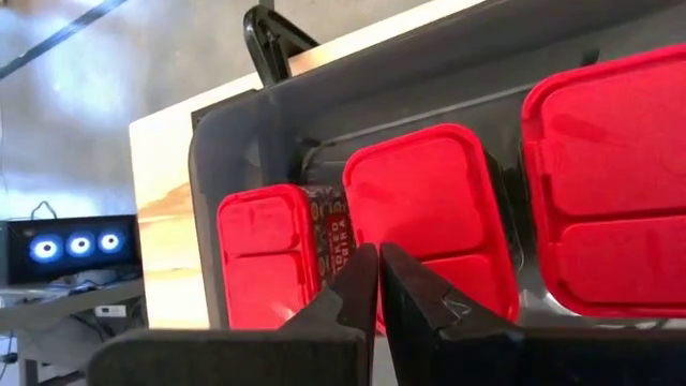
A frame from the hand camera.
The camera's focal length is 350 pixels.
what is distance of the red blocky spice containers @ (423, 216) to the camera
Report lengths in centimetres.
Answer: 11.1 cm
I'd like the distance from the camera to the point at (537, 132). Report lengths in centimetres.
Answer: 9.4 cm
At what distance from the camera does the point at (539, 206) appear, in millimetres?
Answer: 94 mm
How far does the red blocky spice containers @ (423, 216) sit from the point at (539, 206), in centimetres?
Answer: 3.3 cm
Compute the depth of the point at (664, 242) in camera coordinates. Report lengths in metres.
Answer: 0.080 m
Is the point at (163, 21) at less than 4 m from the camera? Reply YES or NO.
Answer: YES
